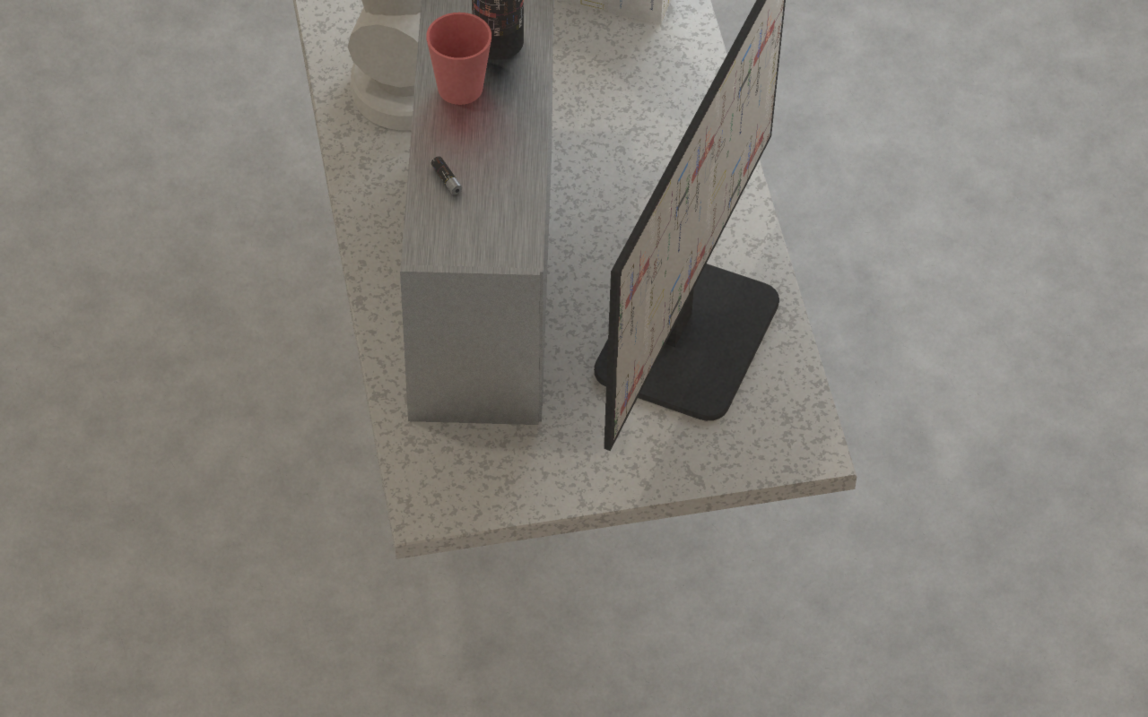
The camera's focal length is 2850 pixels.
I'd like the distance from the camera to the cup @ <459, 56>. roughly 3.30 meters
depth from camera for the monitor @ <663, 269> roughly 3.17 meters
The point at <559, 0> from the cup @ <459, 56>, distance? roughly 0.51 meters
